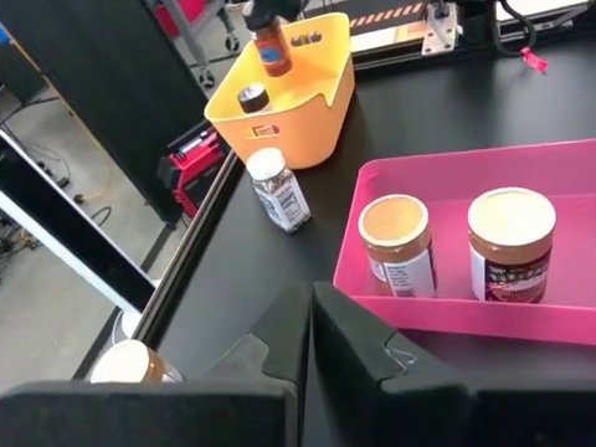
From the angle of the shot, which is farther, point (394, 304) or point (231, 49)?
point (231, 49)

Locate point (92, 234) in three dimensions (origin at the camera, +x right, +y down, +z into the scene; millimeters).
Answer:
(-730, 38, 1380)

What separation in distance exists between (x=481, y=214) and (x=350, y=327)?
28.1cm

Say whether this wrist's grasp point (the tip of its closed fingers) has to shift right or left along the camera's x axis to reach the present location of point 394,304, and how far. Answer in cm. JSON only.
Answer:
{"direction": "right", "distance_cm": 8.1}

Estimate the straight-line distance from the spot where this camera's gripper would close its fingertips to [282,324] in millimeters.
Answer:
33

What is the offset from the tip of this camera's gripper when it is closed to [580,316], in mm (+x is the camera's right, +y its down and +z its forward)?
(204, 48, 195)

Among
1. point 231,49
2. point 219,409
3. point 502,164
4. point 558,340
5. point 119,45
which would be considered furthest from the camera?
point 231,49

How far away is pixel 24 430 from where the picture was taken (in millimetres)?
34

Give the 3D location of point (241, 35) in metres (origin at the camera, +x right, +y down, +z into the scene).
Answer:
(-0.489, -1.614, 3.428)

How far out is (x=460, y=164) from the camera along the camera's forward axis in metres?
0.446

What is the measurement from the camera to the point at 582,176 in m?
0.417

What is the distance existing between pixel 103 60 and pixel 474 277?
165.4 centimetres

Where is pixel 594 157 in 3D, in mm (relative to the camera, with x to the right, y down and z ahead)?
(283, -63, 400)

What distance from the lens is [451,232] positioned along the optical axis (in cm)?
45.6

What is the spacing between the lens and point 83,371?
5.350 feet

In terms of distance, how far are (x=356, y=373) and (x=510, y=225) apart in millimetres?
284

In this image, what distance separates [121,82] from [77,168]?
1.656 m

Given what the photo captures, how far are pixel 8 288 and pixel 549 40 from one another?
2727mm

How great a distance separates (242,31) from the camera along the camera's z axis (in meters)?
3.461

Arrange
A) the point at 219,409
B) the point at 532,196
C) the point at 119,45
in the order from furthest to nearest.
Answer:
the point at 119,45
the point at 532,196
the point at 219,409

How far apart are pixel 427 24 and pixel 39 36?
1.326m

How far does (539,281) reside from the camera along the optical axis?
0.332 meters

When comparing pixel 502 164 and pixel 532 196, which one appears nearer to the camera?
pixel 532 196

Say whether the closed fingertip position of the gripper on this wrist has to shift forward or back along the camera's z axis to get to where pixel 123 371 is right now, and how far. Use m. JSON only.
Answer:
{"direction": "forward", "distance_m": 0.226}

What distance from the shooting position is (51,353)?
176.7 cm

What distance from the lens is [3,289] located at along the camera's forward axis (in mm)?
2263

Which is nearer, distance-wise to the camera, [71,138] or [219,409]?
[219,409]
